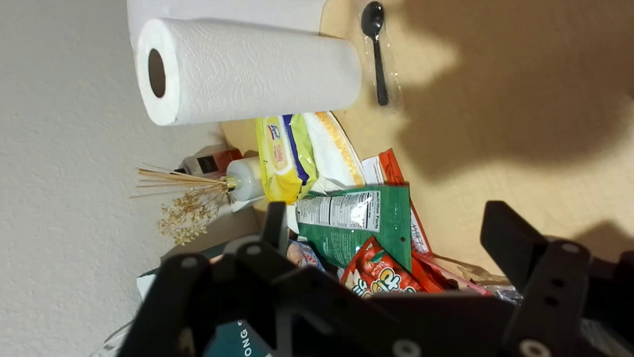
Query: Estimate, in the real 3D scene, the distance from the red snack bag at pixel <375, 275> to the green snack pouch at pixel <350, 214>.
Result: 9.3 cm
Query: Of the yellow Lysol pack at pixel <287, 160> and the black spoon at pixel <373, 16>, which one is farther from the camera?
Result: the yellow Lysol pack
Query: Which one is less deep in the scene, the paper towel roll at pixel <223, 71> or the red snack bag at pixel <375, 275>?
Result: the paper towel roll
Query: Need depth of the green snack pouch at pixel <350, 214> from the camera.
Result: 53.6 cm
